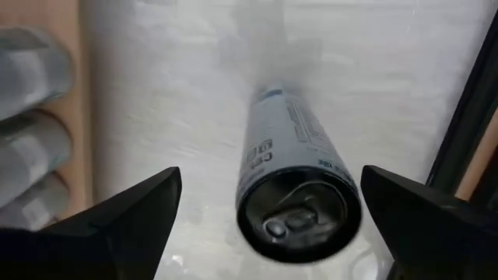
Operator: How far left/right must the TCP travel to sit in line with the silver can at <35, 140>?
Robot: 17.4 cm left
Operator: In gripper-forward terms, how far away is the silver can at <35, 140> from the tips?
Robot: 8.3 cm
